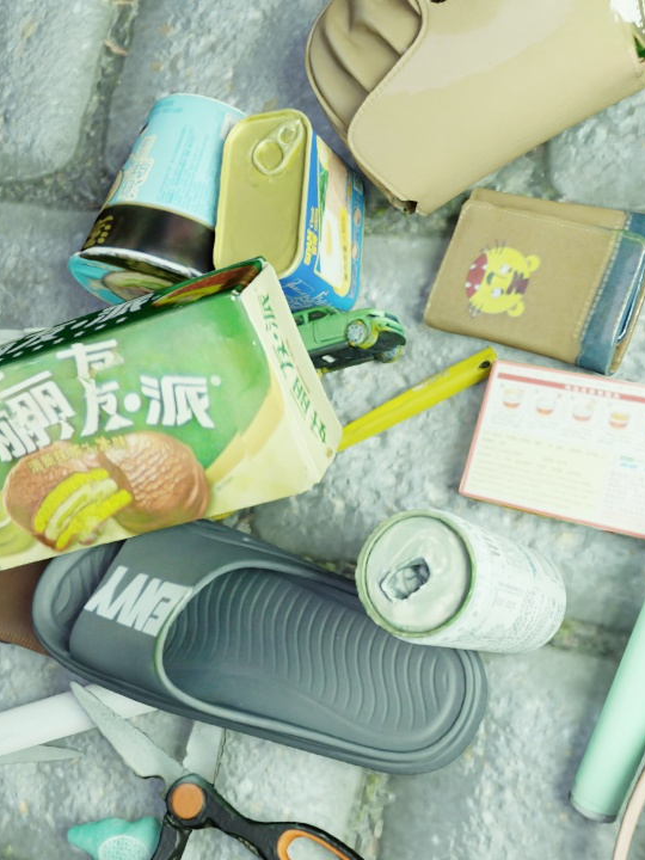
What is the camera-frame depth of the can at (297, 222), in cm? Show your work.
Edges: (292, 109), (292, 310)
Real span parallel to the image plane ≈ 11.8 cm
Span in pixels = 310 - 109 = 201 px
Focal length ≈ 1100 px
Depth = focal length × real span / span in pixels = 1100 × 11.8 / 201 = 64.6 cm
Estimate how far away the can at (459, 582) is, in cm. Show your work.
Edges: (355, 568), (565, 593)
Real span parallel to the image plane ≈ 10.0 cm
Span in pixels = √((565 - 355)² + (593 - 568)²) = 211 px
Depth = focal length × real span / span in pixels = 1100 × 10.0 / 211 = 52.1 cm
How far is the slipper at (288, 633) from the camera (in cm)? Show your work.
Edges: (43, 570), (483, 717)
Real span parallel to the image plane ≈ 24.9 cm
Span in pixels = √((483 - 43)² + (717 - 570)²) = 464 px
Depth = focal length × real span / span in pixels = 1100 × 24.9 / 464 = 59.0 cm
